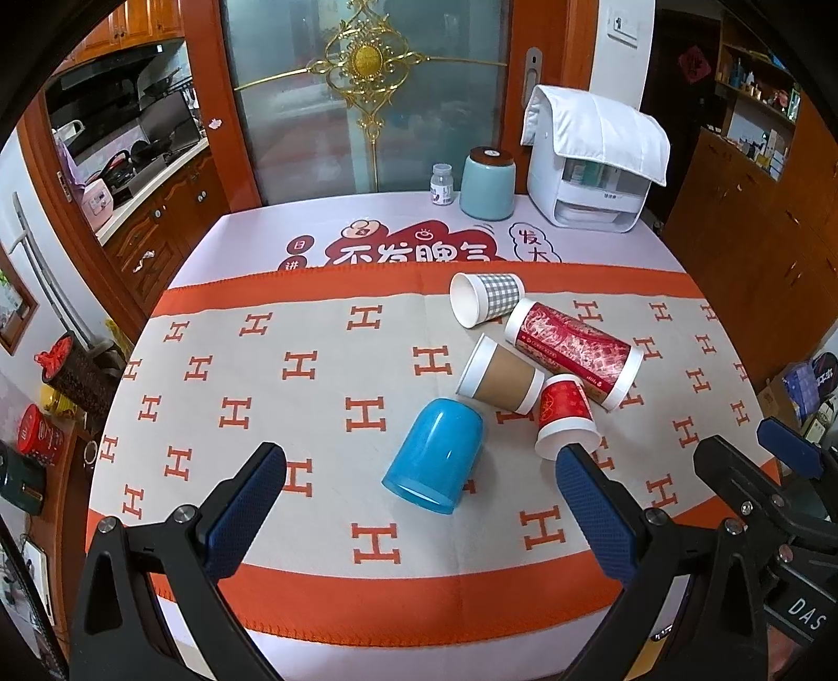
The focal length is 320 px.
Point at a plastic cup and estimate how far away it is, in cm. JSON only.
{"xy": [429, 471], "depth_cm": 28.0}
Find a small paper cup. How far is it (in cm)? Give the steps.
Pixel: (496, 376)
Opposite edges: (490, 404), (515, 354)
Apparent span = √((515 - 490)² + (404 - 354)²) = 56 px
True span ≈ 6.2 cm
Distance from the camera = focal length · true span / apparent span = 320 · 6.2 / 56 = 35.4 cm
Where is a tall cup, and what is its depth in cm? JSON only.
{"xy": [563, 343], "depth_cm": 35.6}
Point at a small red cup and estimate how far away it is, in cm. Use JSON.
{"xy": [565, 421], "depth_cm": 29.8}
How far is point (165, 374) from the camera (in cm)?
40.7
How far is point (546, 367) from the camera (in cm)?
39.0
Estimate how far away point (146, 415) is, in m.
0.364
